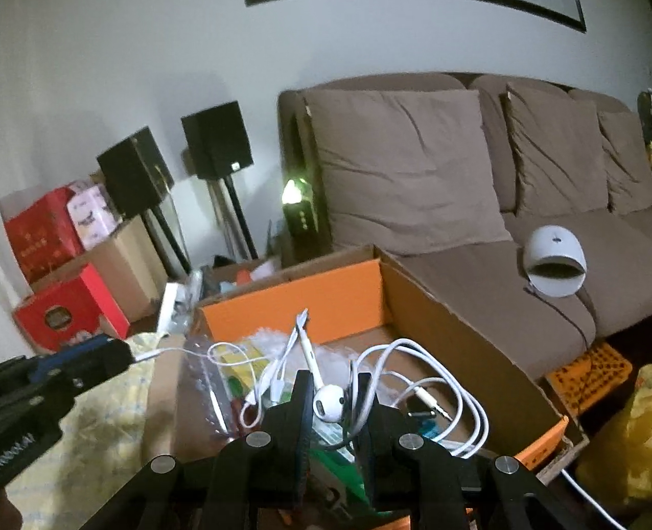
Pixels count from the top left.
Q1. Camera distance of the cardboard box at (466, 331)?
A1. About 24.9 centimeters

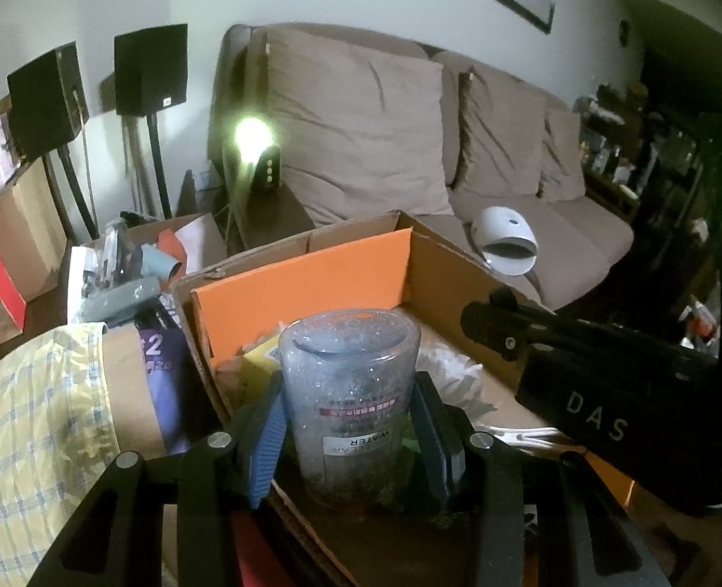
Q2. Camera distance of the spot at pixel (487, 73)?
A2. About 86.4 centimeters

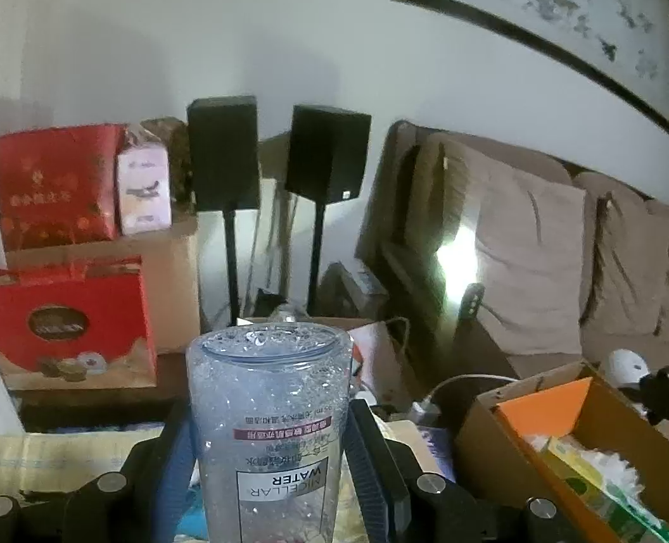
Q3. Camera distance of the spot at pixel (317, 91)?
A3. About 97.7 centimeters

